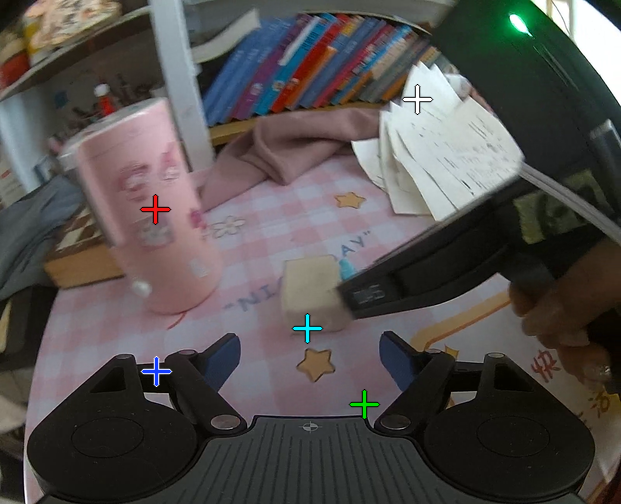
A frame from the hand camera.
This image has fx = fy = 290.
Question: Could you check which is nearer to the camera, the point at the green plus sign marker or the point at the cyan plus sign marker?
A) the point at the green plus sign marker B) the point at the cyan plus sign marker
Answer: A)

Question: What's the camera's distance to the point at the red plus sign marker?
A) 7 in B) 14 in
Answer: A)

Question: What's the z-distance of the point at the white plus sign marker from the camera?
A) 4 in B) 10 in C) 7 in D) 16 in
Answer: D)

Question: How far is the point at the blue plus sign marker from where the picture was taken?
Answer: 3 in

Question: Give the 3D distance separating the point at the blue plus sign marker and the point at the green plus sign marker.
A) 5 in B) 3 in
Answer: A)

